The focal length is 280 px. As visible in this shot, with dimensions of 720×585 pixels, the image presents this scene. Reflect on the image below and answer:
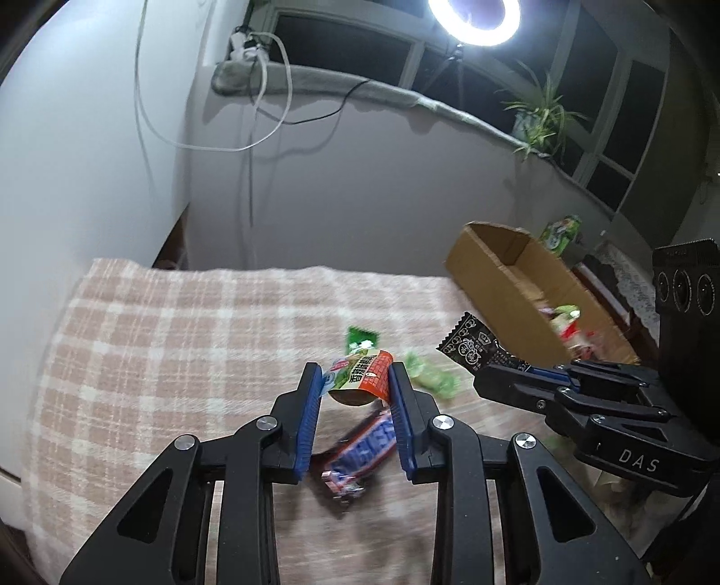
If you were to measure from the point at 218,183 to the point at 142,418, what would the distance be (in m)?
0.544

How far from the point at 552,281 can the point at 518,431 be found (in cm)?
24.6

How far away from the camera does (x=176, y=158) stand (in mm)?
387

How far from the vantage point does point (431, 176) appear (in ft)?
1.997

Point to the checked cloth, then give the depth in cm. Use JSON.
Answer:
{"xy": [180, 360], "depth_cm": 15.6}

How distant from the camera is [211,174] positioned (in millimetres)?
500

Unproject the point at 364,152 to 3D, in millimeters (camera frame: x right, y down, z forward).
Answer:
(20, -319, 544)

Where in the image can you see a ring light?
(474,20)

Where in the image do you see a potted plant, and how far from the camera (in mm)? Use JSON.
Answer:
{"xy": [540, 117], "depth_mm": 493}

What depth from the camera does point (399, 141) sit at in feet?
1.760

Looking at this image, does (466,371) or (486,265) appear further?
(486,265)

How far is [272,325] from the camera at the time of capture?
198mm

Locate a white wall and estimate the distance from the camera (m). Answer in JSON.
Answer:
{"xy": [338, 179], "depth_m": 0.578}

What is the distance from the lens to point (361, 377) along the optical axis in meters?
0.107

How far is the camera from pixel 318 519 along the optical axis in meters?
0.113

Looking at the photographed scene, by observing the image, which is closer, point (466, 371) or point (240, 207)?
point (466, 371)

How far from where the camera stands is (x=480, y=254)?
0.846 feet

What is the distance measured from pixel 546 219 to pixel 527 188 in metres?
0.188

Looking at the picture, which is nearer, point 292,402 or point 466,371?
point 292,402

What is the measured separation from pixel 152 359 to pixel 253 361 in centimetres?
7.4

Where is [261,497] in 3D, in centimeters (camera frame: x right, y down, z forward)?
(-2.2, 4.5, 4.9)
